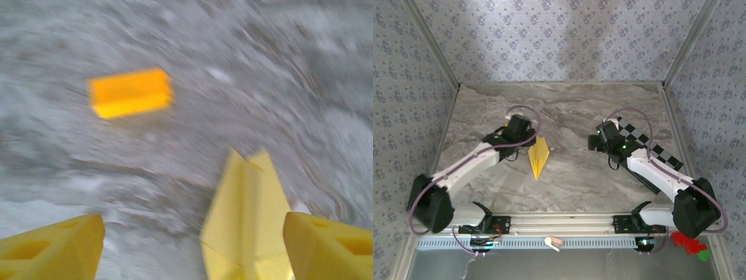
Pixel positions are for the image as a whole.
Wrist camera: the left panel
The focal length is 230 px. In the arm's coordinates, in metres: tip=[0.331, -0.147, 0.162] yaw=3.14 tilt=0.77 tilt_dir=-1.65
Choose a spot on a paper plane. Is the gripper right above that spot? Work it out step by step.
Paper plane: pixel (247, 216)
Spot straight below the gripper: (182, 221)
Error right in the image ≈ 0.065 m
Error up in the image ≈ 0.005 m
Image right, in the arm's axes = (cos(yaw), sin(yaw)) = (cos(3.14), sin(3.14)) = (-1.000, 0.002)
Image up, in the arm's axes = (-sin(yaw), cos(yaw)) = (-0.002, -1.000)
Move = error right × image right + error up × image up = 0.065 × (-1.000, 0.002) + 0.005 × (-0.002, -1.000) = (-0.065, -0.005) m
New position = tip + move = (0.331, -0.147) + (-0.065, -0.005) = (0.266, -0.152) m
Length of the move = √((-0.065)² + (-0.005)²) = 0.065 m
Lined up (within 0.02 m)? 0.065 ≥ 0.02, so no
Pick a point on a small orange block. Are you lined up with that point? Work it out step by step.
Small orange block: pixel (129, 92)
Spot straight below the gripper: (182, 221)
Error right in the image ≈ -0.057 m
Error up in the image ≈ 0.126 m
Image right, in the arm's axes = (cos(yaw), sin(yaw)) = (cos(3.14), sin(3.14)) = (-1.000, 0.002)
Image up, in the arm's axes = (-sin(yaw), cos(yaw)) = (-0.002, -1.000)
Move = error right × image right + error up × image up = -0.057 × (-1.000, 0.002) + 0.126 × (-0.002, -1.000) = (0.057, -0.126) m
New position = tip + move = (0.331, -0.147) + (0.057, -0.126) = (0.388, -0.273) m
Length of the move = √(0.057² + (-0.126)²) = 0.138 m
Lined up (within 0.02 m)? 0.138 ≥ 0.02, so no
